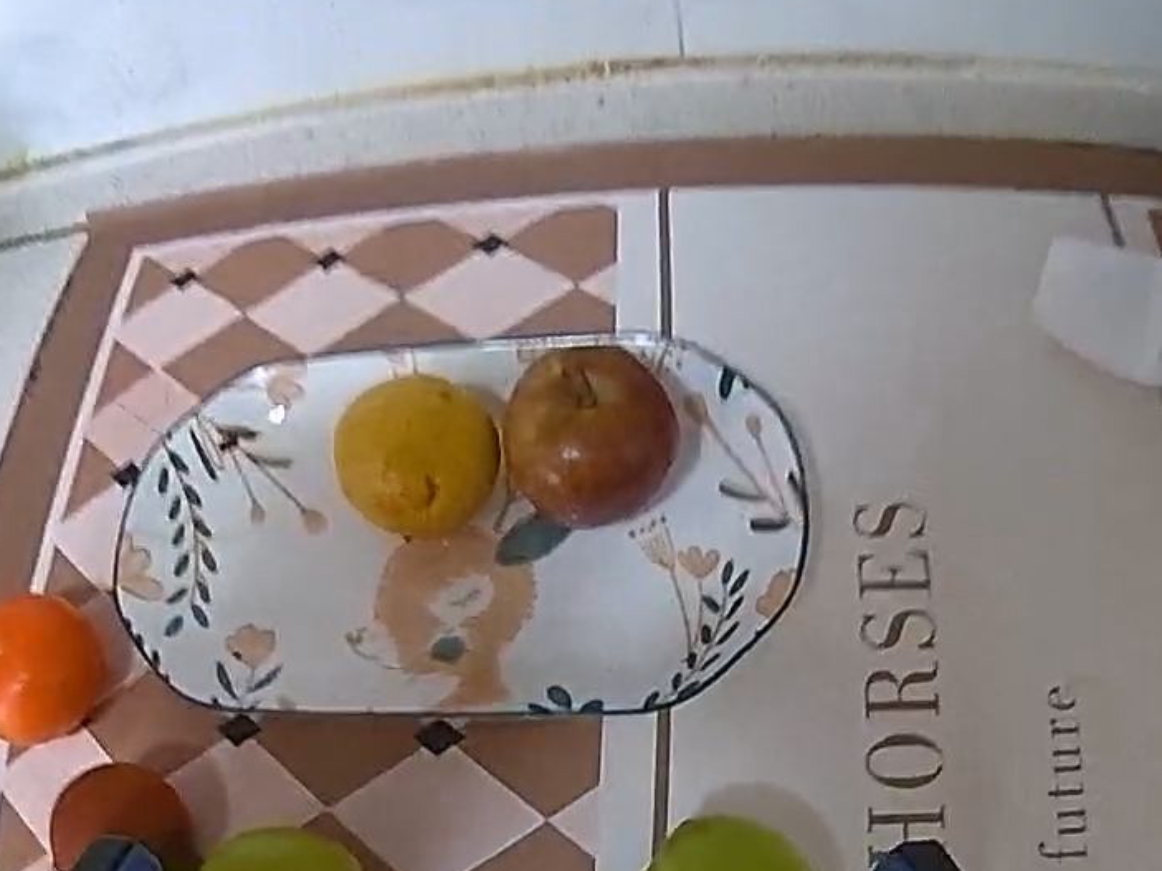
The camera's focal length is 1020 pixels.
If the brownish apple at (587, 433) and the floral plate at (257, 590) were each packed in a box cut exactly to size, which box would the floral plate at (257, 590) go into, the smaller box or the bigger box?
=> The bigger box
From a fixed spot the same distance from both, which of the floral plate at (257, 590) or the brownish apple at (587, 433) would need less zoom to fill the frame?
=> The floral plate
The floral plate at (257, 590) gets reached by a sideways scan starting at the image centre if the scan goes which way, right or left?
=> Left
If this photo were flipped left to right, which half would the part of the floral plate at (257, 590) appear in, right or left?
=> Right
